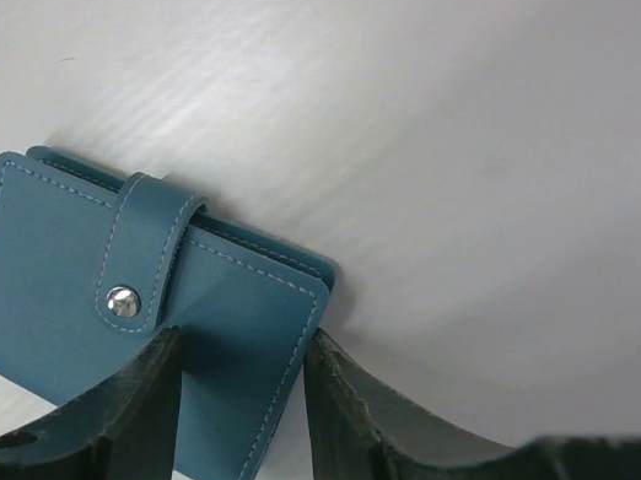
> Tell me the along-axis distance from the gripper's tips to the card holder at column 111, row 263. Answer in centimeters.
1.5 cm.
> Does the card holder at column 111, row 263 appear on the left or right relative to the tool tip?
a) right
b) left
b) left
